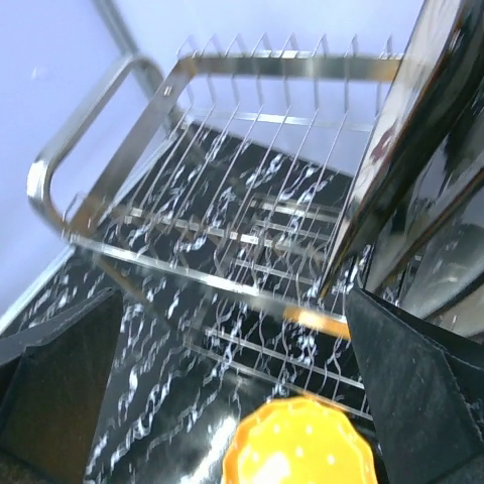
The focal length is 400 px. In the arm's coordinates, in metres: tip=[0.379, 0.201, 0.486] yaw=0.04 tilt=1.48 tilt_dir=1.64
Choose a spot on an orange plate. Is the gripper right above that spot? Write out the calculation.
Orange plate: at (297, 441)
Spot straight below the gripper: (328, 453)
Gap right in the image ≈ -0.038 m
Gap up in the image ≈ 0.017 m
Image right, in the arm's axes = (cos(yaw), sin(yaw)) = (cos(0.04), sin(0.04)) = (0.999, 0.040)
Image up, in the arm's axes = (-sin(yaw), cos(yaw)) = (-0.040, 0.999)
Move = gap right × image right + gap up × image up = -0.038 × (0.999, 0.040) + 0.017 × (-0.040, 0.999) = (-0.039, 0.015) m
New position = tip + move = (0.379, 0.201) + (-0.039, 0.015) = (0.340, 0.216) m
Length of the move = √((-0.039)² + 0.015²) = 0.042 m
Lined up (within 0.02 m)? 0.042 ≥ 0.02, so no
